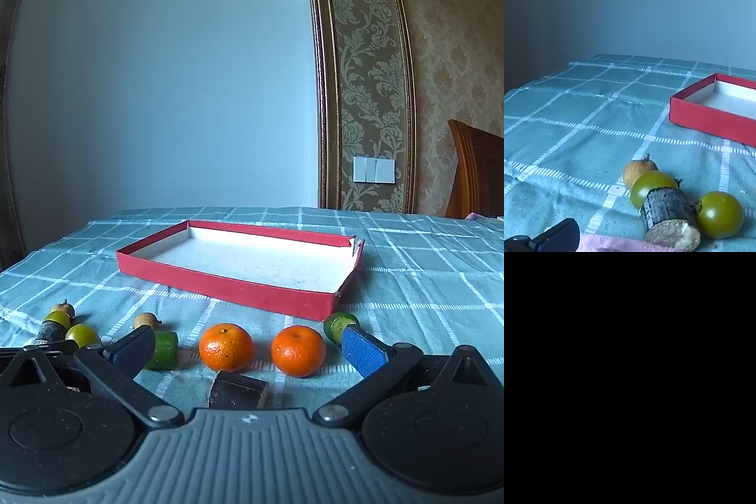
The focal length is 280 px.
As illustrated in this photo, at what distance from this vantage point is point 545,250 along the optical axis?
0.328ft

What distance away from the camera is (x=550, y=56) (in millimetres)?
968

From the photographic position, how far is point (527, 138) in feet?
1.058

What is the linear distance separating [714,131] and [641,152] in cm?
9.5

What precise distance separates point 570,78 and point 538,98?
125 mm

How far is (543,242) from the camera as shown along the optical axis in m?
0.101

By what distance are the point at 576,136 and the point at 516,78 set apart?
792 mm

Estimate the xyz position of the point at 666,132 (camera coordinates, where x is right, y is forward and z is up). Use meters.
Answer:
(0.044, 0.341, -0.008)

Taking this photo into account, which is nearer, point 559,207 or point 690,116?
point 559,207

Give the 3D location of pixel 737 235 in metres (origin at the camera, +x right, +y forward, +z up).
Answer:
(0.076, 0.182, -0.079)

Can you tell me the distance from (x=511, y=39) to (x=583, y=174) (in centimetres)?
87.4

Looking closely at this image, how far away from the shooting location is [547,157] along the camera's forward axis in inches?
11.06

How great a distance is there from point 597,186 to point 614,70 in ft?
1.405

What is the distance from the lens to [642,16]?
35.47 inches

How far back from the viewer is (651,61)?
738 mm

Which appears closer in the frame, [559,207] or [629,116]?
[559,207]

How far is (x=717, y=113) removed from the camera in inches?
12.34

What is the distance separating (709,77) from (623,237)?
0.348 metres

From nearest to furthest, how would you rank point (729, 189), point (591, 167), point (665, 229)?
point (665, 229), point (729, 189), point (591, 167)

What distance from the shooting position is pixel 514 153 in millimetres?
291

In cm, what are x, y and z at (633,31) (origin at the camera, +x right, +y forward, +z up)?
(0.4, 92.2, 32.0)

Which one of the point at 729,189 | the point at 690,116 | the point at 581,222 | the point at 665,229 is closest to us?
the point at 665,229
